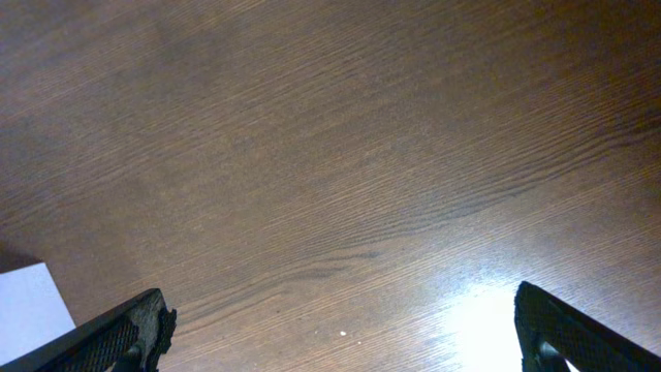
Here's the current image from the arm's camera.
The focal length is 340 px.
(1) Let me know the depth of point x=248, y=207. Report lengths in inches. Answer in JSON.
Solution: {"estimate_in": 13.3}
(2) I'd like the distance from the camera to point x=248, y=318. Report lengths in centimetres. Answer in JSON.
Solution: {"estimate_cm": 33.8}
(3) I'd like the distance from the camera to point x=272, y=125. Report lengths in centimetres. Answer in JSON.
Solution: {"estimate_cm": 33.5}
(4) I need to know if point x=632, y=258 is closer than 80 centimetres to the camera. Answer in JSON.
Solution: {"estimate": true}
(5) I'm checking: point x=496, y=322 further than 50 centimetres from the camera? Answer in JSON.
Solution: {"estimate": false}
